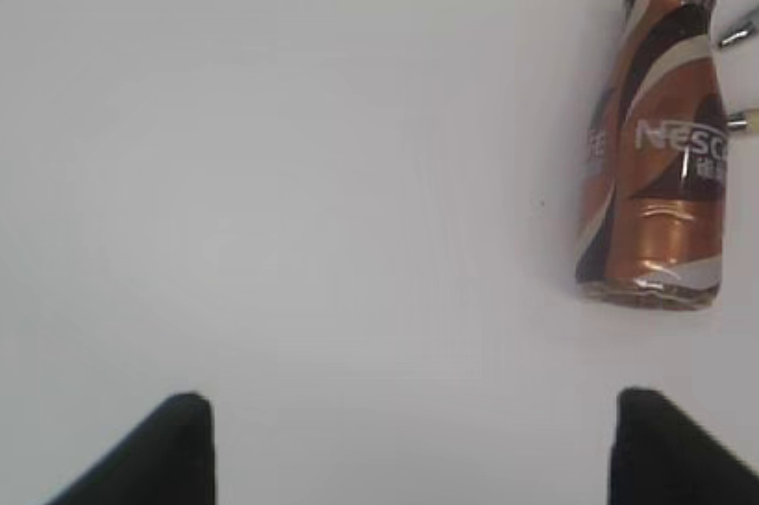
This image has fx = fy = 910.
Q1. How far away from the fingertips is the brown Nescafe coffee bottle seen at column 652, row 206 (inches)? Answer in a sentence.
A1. Measured at the fingertips, my distance to the brown Nescafe coffee bottle seen at column 652, row 206 is 10 inches.

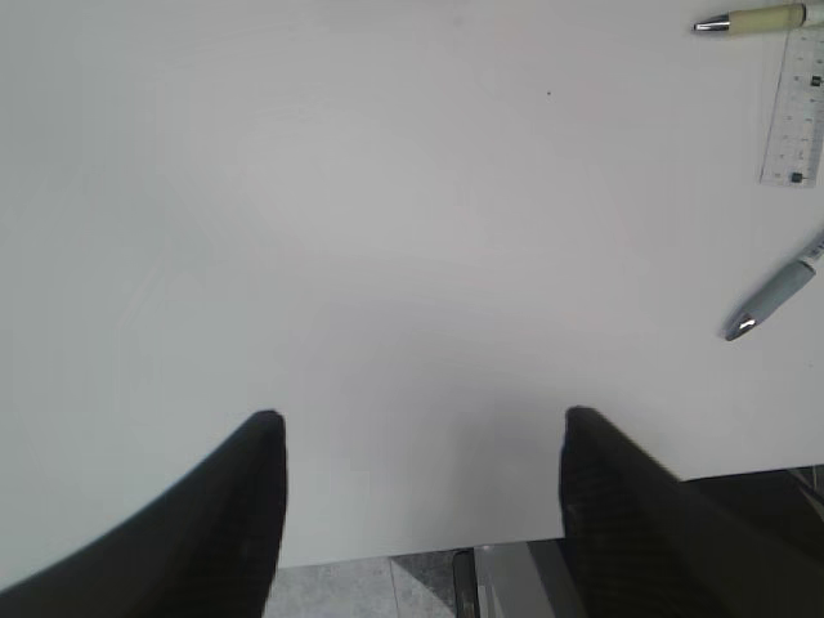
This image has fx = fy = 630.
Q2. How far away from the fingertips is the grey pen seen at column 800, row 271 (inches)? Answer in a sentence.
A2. Measured at the fingertips, my distance to the grey pen seen at column 800, row 271 is 12 inches.

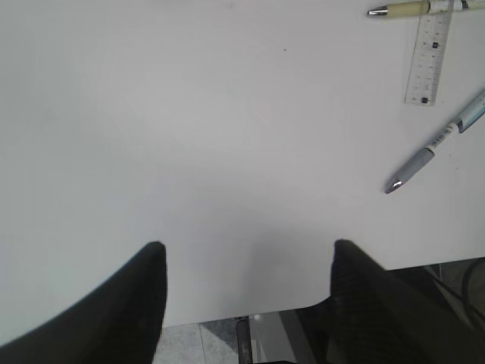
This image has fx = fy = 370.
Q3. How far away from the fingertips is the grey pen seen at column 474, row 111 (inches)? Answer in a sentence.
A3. Measured at the fingertips, my distance to the grey pen seen at column 474, row 111 is 13 inches.

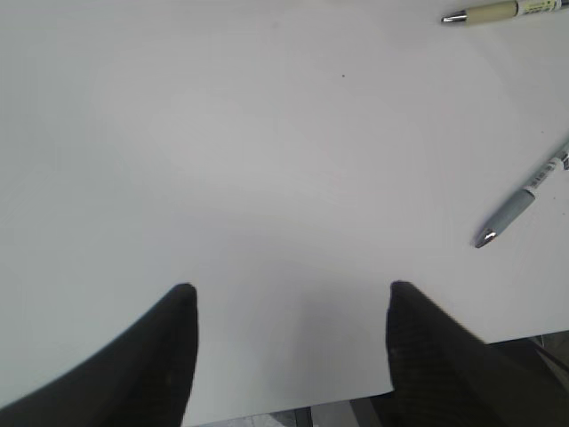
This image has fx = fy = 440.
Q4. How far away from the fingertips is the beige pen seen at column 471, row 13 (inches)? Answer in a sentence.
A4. Measured at the fingertips, my distance to the beige pen seen at column 471, row 13 is 12 inches.

